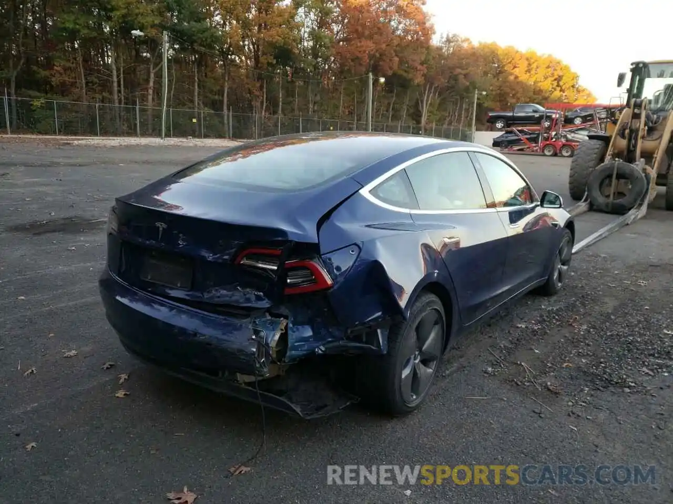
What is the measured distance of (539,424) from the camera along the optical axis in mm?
3221

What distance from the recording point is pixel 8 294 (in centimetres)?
490

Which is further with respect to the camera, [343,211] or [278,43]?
[278,43]

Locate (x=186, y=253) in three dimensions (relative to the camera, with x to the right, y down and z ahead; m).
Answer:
(-0.78, 0.01, 2.83)

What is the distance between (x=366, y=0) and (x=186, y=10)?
730 inches

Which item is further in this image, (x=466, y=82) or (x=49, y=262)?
(x=466, y=82)

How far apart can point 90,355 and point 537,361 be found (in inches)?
130

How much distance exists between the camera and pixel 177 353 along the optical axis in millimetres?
2820

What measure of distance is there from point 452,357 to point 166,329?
2.21 meters

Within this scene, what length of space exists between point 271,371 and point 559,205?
3606 mm

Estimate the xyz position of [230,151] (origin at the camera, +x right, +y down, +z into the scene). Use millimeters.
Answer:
(-811, -771, 4125)

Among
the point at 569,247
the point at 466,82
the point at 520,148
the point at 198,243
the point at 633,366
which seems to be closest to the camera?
the point at 198,243

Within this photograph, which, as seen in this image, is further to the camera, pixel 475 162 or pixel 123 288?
pixel 475 162

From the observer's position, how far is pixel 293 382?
2.92 metres

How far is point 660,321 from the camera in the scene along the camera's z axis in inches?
195

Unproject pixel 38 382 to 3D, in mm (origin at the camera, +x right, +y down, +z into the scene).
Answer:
(-1915, 838, 3457)

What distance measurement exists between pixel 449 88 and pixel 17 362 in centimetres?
7380

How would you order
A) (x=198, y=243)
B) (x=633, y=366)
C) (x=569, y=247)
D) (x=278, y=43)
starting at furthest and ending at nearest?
(x=278, y=43) > (x=569, y=247) > (x=633, y=366) > (x=198, y=243)

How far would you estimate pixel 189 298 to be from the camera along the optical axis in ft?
9.37

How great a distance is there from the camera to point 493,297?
413cm

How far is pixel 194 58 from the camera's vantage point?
43906mm

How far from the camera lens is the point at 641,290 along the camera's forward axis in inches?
233

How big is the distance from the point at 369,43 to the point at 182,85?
1861 cm
